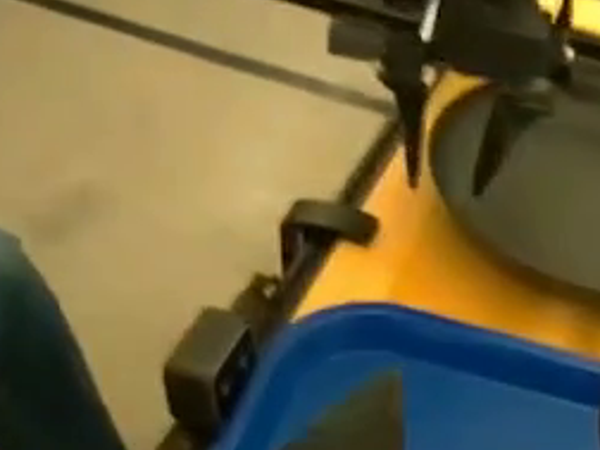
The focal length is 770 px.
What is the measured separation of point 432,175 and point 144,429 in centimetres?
100.7

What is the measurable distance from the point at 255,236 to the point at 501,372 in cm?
134.7

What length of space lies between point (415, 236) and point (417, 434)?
0.519 ft

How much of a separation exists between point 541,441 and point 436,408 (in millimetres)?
59

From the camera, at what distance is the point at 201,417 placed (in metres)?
0.38

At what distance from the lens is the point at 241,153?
197.7 cm

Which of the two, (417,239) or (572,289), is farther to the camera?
(417,239)

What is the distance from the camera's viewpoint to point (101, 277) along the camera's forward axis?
5.426ft

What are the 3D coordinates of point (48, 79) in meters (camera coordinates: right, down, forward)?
(-0.651, -0.380, 2.199)

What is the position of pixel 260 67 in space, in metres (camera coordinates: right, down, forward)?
(-0.102, -0.445, 2.282)

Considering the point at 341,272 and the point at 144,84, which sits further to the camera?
the point at 144,84

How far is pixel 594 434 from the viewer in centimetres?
39.9

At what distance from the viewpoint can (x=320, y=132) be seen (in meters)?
2.06

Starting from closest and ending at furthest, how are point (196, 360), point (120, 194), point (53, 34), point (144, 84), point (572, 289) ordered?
point (196, 360) → point (572, 289) → point (120, 194) → point (144, 84) → point (53, 34)

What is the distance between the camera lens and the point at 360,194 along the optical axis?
550 mm

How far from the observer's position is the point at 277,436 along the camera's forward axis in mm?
397

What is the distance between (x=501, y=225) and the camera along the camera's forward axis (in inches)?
20.45

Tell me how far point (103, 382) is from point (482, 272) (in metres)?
1.10

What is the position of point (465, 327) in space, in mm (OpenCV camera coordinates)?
(94, 58, 431)

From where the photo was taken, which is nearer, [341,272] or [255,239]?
[341,272]

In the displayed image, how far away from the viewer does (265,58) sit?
2328 mm

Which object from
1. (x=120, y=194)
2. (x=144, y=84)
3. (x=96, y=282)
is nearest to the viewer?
(x=96, y=282)

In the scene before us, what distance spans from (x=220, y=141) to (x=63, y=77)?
0.51 metres
